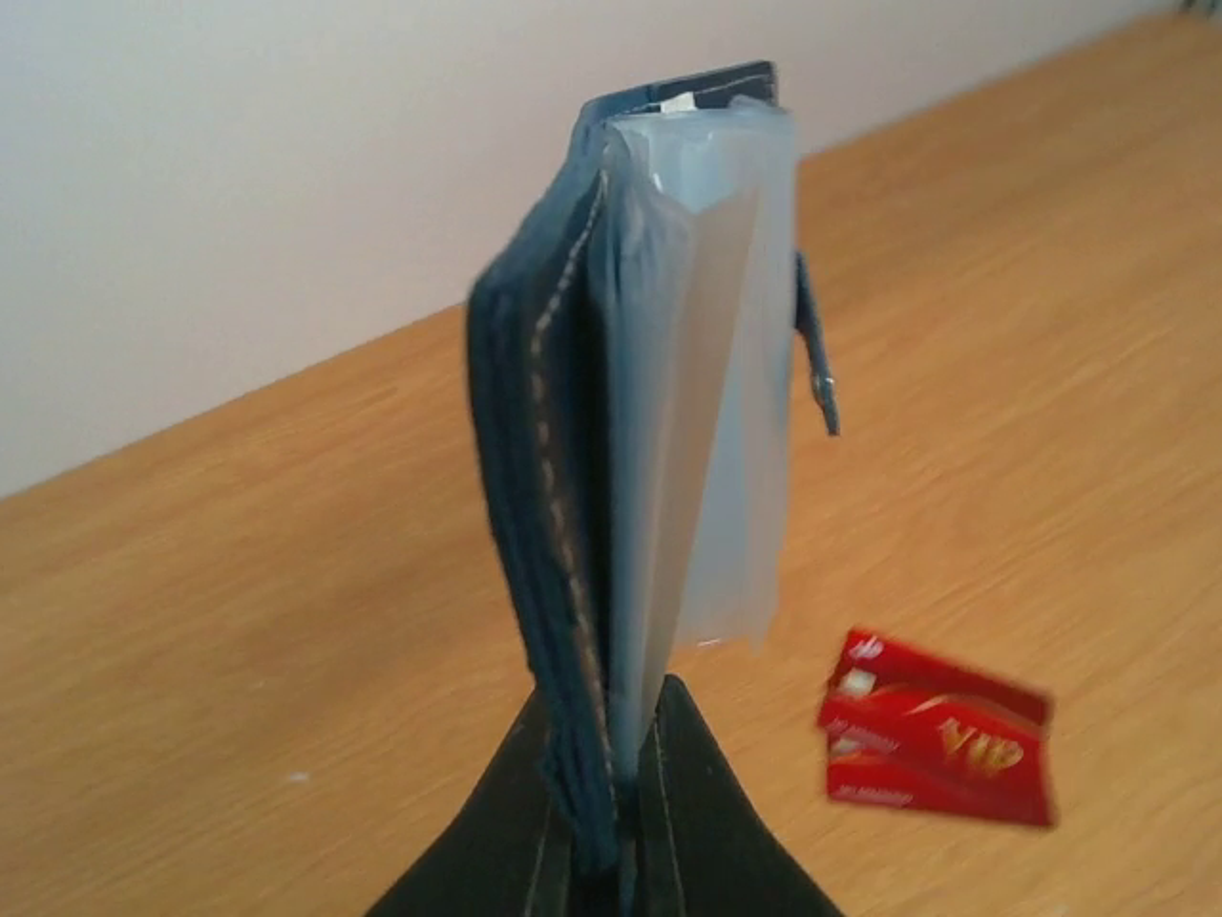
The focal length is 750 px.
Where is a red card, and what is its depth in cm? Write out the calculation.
Location: (938, 736)
Opposite edges: (931, 812), (951, 661)
Apparent size = √((951 - 931)² + (812 - 661)²) = 152 px
Real size ≈ 6.6 cm
Distance from the camera = focal length · real size / apparent size = 750 · 6.6 / 152 = 32.6 cm
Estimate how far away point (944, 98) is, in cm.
66.1
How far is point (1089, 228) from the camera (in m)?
0.512
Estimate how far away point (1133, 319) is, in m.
0.448
